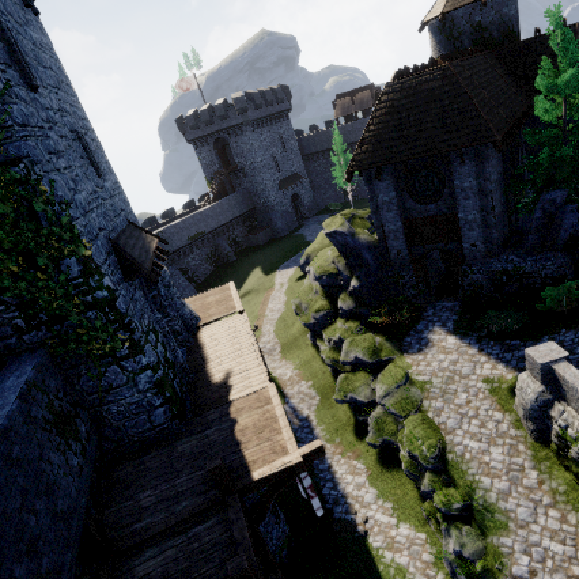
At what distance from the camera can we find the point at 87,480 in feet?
35.8

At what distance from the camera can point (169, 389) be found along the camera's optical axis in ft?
44.9

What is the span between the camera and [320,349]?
25.8 meters

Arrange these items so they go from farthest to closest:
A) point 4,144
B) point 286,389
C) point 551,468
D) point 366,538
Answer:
point 286,389 → point 366,538 → point 551,468 → point 4,144

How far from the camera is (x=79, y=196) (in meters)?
13.2

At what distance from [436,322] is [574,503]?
10.3 meters

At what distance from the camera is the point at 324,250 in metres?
29.4

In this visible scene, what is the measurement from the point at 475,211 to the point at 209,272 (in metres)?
39.0

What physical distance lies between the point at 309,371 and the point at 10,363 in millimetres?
15773

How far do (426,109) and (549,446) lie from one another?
14.8 m

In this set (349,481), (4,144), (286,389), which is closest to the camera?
(4,144)

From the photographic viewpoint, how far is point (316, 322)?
24782 millimetres

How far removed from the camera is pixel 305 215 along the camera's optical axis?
213 ft

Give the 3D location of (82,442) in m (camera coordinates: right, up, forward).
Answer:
(-5.26, -3.98, 11.42)

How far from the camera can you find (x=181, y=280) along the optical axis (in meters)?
49.0

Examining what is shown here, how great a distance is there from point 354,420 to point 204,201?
4244 centimetres

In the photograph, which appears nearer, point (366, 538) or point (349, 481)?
point (366, 538)

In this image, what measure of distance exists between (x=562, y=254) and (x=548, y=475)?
1004cm

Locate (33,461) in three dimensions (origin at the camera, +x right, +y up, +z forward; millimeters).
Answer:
(-4994, -3433, 8828)

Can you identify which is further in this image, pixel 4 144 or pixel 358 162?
pixel 358 162

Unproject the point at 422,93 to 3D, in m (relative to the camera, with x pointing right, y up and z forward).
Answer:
(6.01, 8.65, 19.83)

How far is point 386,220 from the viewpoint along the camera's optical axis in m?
22.1

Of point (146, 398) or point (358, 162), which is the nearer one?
point (146, 398)
